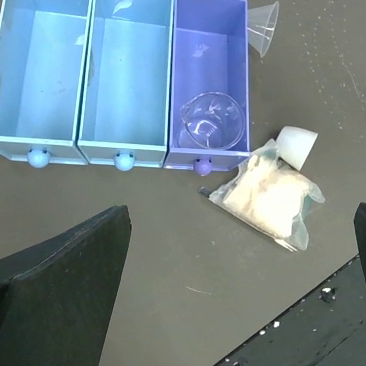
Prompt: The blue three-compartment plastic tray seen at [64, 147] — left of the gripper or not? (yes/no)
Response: yes

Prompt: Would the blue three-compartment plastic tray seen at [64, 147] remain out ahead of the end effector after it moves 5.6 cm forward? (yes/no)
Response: yes

